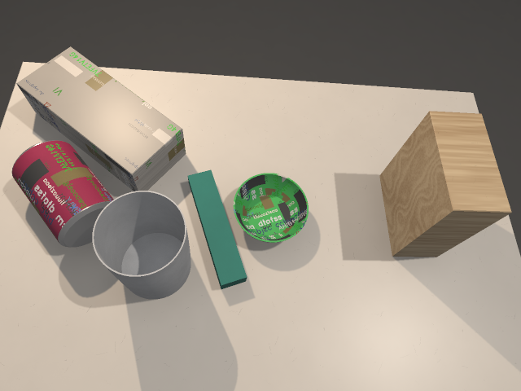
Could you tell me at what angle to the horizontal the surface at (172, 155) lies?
90°
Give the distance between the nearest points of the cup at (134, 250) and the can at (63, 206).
2.7cm
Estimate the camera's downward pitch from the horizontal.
64°
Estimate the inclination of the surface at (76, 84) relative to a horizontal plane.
0°
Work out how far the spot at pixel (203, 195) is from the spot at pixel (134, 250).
10.6cm
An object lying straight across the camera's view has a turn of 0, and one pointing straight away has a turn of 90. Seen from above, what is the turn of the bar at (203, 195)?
71°
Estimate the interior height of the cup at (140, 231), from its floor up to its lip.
11.1cm
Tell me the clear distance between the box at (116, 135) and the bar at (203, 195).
3.3cm
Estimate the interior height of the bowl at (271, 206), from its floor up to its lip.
2.7cm
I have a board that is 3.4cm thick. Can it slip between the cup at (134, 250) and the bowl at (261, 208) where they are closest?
Yes
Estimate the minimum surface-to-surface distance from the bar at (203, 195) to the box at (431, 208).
19.1cm
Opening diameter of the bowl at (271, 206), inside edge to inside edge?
9.0cm
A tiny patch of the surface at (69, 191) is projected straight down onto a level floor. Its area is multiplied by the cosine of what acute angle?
6°
